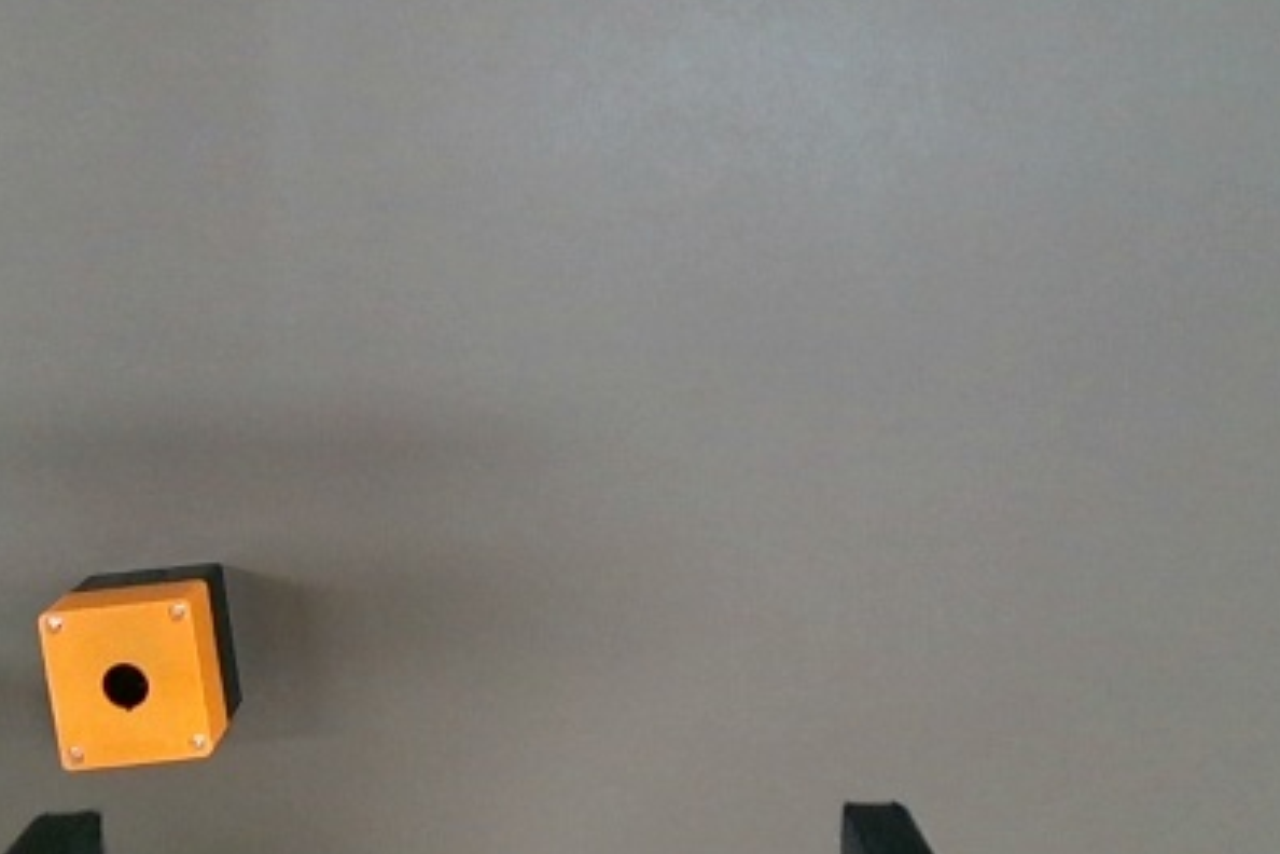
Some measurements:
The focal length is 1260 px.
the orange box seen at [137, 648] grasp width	0.084 metres
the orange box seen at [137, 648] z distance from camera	0.576 metres
